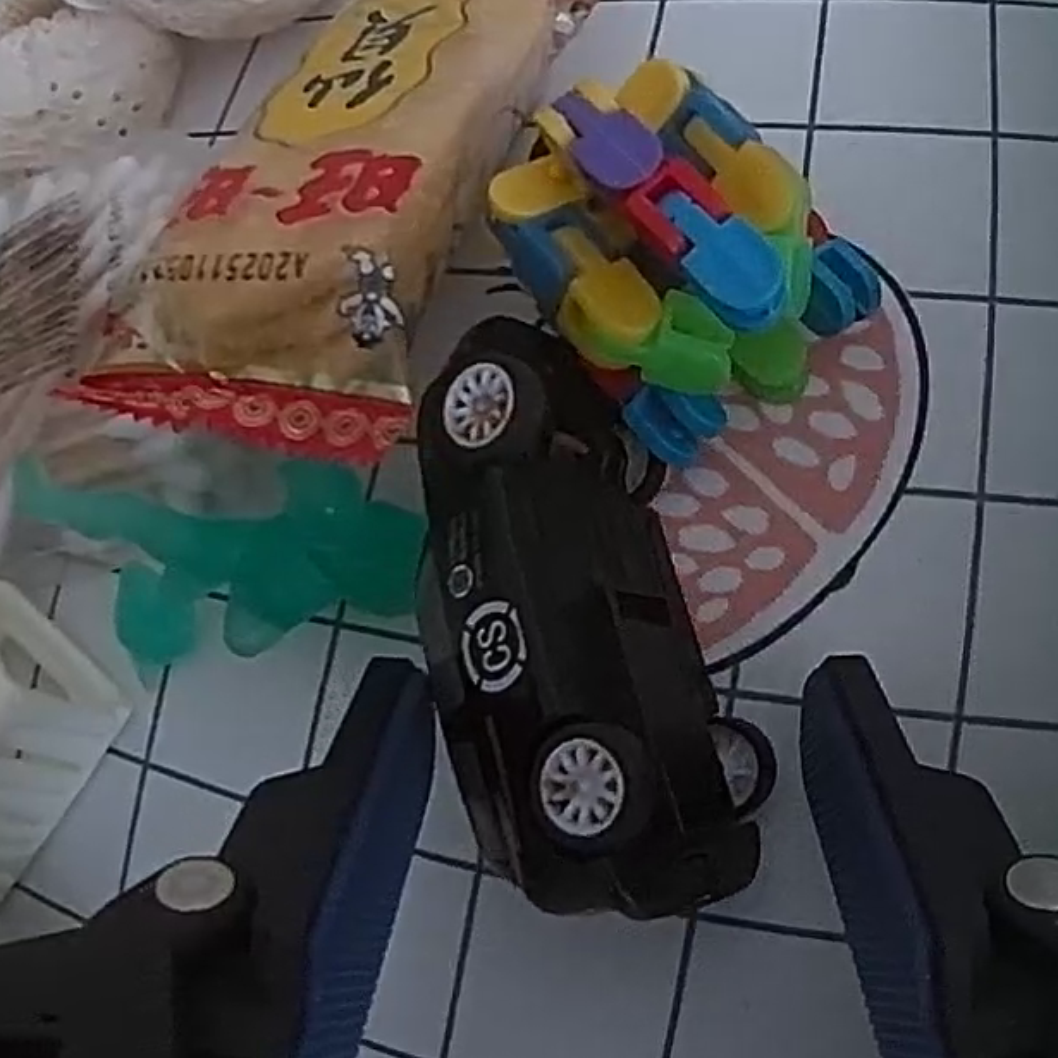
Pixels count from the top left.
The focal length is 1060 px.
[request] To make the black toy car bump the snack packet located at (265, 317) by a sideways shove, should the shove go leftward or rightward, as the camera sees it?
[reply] leftward
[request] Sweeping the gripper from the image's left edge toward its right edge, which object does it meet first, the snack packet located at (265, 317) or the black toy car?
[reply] the snack packet
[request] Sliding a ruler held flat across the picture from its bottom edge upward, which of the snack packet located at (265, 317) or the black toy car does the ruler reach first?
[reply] the black toy car
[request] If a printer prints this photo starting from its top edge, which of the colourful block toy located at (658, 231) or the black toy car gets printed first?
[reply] the colourful block toy
